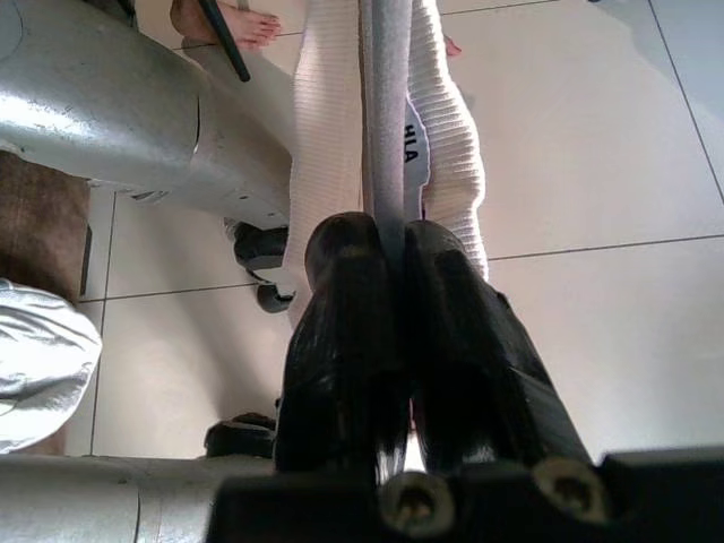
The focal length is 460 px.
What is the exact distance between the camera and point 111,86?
24.2 centimetres

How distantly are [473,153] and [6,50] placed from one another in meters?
0.222

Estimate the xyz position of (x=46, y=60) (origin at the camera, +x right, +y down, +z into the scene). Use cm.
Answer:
(-15.4, -10.0, 22.0)

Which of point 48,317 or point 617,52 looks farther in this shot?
point 617,52

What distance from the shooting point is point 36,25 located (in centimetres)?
21.7

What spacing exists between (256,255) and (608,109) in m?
0.789

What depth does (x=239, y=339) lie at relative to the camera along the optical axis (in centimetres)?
78.8

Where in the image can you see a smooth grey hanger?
(387, 112)

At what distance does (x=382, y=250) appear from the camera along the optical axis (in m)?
0.082

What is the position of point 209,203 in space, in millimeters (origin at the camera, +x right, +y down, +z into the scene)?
(-116, -48, 344)

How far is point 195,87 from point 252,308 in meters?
0.560

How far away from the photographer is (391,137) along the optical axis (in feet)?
0.256

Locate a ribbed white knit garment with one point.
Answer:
(334, 123)

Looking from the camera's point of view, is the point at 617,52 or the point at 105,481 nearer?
the point at 105,481

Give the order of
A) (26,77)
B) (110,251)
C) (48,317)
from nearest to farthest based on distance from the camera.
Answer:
1. (26,77)
2. (48,317)
3. (110,251)

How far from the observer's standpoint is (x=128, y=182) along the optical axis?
0.287 m

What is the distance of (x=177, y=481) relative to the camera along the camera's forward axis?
0.273m

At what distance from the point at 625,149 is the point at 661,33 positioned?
301mm

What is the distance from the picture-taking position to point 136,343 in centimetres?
80.2
